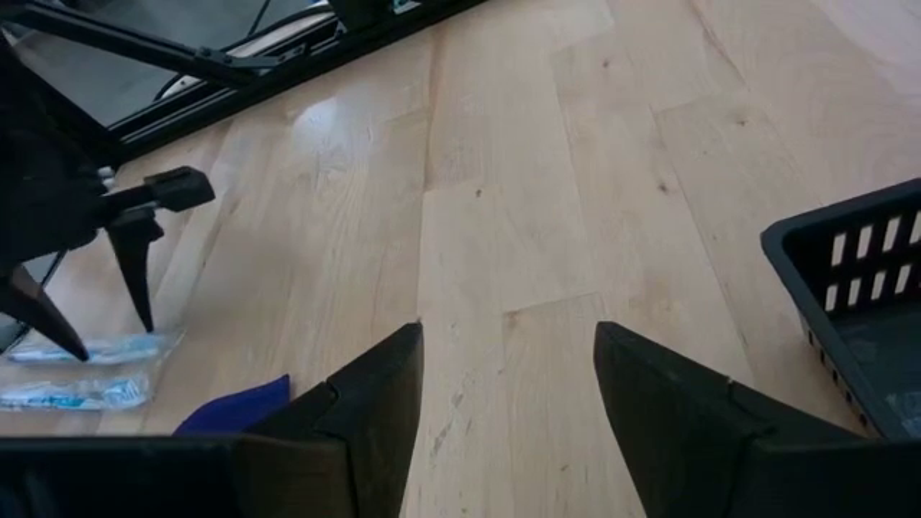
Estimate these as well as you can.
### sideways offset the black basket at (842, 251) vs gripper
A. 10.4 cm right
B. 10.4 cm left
A

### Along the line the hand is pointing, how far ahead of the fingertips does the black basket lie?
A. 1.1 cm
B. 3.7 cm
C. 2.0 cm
B

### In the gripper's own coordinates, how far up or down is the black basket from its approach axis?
1.0 cm up

